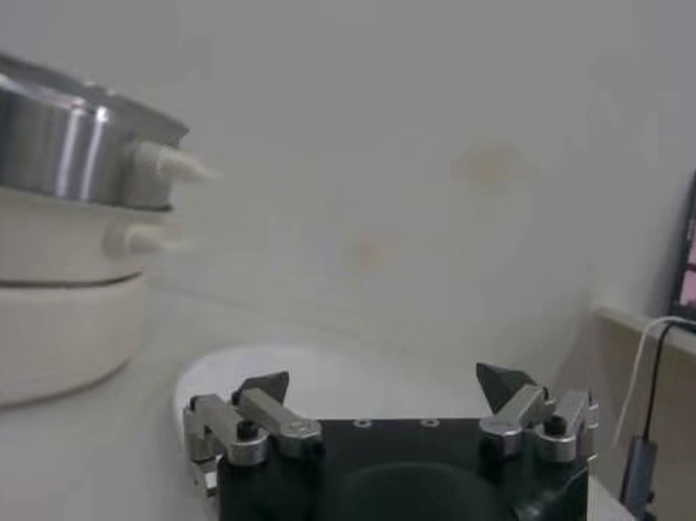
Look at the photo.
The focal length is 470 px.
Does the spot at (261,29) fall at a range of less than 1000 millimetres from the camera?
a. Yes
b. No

a. Yes

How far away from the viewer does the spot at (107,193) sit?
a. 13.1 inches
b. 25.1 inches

a. 13.1 inches

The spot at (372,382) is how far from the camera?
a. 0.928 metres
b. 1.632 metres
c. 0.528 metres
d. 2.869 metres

c. 0.528 metres

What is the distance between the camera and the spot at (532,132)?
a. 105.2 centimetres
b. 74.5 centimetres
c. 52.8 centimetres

b. 74.5 centimetres

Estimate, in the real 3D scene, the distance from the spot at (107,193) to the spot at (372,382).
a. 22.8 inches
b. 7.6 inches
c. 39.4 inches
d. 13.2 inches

d. 13.2 inches

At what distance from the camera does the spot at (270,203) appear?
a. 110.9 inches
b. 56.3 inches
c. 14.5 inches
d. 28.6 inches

d. 28.6 inches

